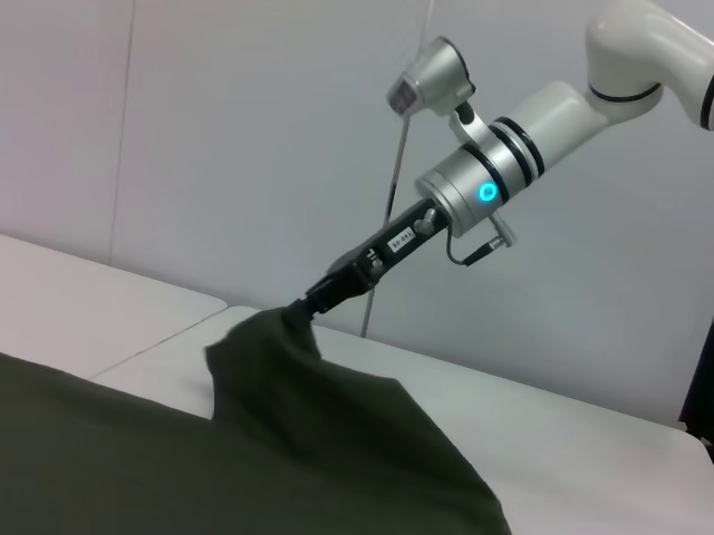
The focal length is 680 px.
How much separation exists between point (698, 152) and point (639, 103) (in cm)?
29.4

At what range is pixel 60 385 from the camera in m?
0.603

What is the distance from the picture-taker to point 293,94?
33.53 inches

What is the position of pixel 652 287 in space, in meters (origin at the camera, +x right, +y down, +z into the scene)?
(0.351, 0.018, 0.796)

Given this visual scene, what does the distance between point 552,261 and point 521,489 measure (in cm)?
31.6

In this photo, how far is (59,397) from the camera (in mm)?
586

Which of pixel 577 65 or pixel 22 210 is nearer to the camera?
pixel 577 65

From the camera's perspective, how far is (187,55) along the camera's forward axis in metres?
0.876

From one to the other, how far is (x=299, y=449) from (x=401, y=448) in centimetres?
8.6

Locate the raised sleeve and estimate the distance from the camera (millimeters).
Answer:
[262,352], 587 millimeters

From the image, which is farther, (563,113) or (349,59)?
(349,59)

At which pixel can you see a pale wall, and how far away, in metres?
(222, 133), 0.887 metres

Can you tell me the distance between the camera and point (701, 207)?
76.5 centimetres

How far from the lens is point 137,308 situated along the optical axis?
2.727 ft

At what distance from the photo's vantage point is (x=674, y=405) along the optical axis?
817 mm

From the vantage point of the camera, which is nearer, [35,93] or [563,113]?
[563,113]

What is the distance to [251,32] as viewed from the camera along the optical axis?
0.849m

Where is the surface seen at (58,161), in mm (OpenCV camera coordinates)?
(-405, -154, 957)

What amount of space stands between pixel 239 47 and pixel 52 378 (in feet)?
1.534
